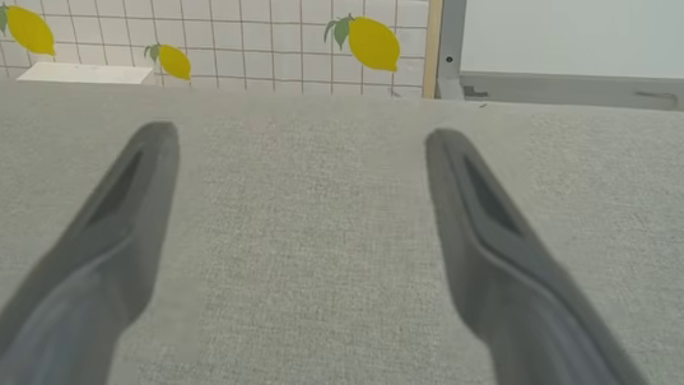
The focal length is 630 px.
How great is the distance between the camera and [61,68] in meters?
1.016

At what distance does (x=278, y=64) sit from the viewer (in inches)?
38.87

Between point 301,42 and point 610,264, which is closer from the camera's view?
point 610,264

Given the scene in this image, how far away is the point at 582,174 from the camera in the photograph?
0.395 m

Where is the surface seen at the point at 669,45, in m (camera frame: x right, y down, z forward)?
(0.530, -0.239, 1.043)

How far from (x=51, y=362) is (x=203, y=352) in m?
0.217

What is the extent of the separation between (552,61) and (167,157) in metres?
1.068

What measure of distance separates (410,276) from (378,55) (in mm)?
691

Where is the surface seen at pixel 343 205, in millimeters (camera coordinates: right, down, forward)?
(1, 7, 358)

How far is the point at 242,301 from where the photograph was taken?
30.1 cm

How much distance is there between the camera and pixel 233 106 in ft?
1.485

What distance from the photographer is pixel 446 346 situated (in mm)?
285

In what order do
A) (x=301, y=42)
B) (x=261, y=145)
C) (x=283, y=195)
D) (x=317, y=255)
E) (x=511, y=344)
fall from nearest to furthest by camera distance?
(x=511, y=344) → (x=317, y=255) → (x=283, y=195) → (x=261, y=145) → (x=301, y=42)

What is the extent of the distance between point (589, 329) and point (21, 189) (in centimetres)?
35.9

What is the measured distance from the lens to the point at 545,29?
3.412 feet

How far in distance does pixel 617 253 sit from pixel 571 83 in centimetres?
82.9

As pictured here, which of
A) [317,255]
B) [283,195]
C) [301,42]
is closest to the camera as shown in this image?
[317,255]

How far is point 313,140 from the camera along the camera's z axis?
41.8 centimetres

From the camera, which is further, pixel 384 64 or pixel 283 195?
pixel 384 64

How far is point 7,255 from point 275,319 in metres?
0.146

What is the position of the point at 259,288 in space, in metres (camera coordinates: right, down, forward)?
(-0.039, 0.045, 0.308)

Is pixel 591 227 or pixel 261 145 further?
pixel 261 145

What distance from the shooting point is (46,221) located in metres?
0.341
